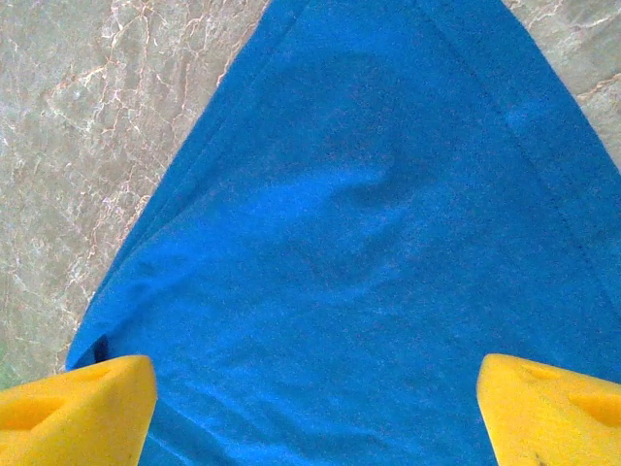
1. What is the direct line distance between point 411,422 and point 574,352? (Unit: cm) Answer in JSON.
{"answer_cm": 7.2}
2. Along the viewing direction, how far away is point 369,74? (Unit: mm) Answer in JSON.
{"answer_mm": 134}
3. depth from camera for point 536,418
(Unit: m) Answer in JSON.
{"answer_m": 0.071}
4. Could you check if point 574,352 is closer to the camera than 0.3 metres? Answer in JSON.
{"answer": true}
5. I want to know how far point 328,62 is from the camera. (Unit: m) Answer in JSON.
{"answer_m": 0.138}
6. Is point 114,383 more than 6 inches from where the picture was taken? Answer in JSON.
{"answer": false}
